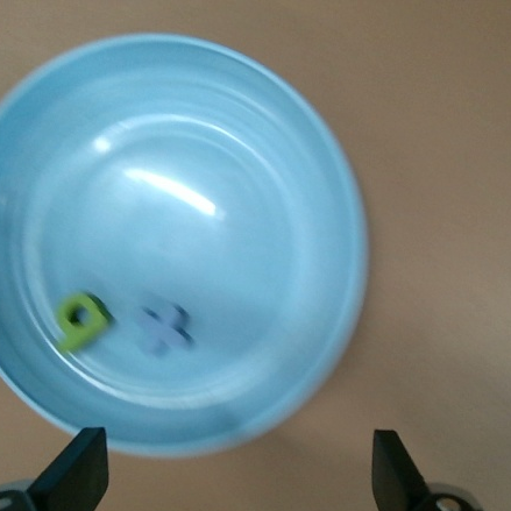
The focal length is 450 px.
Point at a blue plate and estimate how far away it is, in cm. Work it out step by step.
Position in the image: (154, 177)
Edges: (159, 35), (159, 455)
Size in pixels = 455 - 35 = 420 px
Real size ≈ 19.7 cm
Distance from the camera = focal length · real size / size in pixels = 450 · 19.7 / 420 = 21.1 cm
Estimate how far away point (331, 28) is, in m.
0.224
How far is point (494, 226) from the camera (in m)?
0.228
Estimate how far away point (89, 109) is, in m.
0.224
